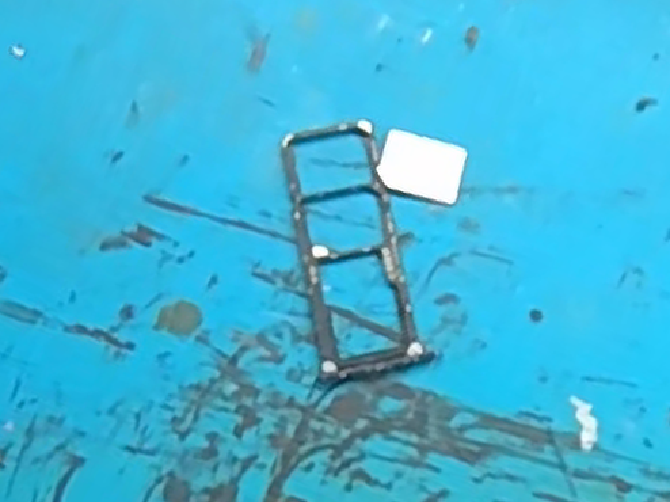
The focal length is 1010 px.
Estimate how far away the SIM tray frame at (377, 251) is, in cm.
15.3
